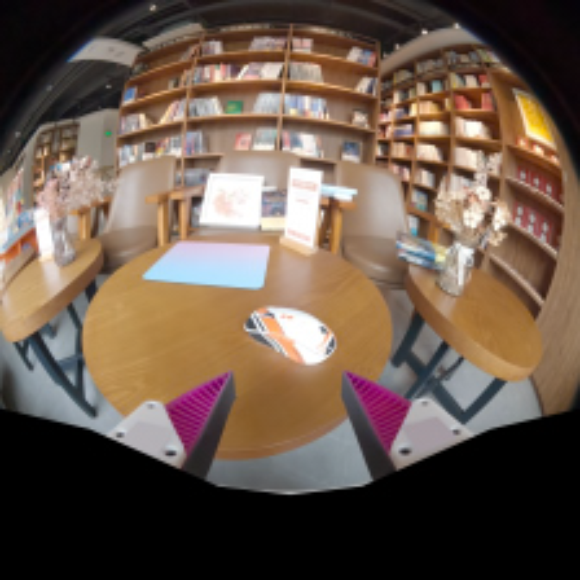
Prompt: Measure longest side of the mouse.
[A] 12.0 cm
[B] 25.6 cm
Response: A

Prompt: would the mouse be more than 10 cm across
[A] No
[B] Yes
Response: A

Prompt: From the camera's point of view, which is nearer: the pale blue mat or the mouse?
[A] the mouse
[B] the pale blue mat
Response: A

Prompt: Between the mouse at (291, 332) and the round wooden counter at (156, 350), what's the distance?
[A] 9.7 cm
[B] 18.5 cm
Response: B

